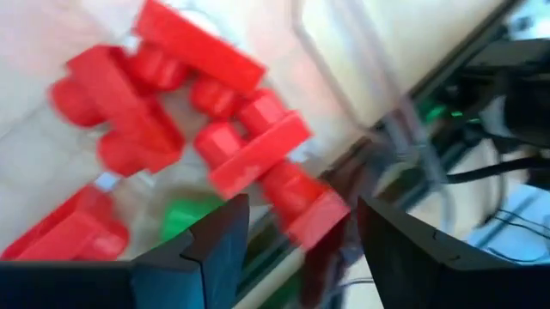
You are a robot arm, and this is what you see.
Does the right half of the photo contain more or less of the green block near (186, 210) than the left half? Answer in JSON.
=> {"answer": "less"}
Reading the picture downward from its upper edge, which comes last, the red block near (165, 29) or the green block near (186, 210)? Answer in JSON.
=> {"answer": "the green block"}
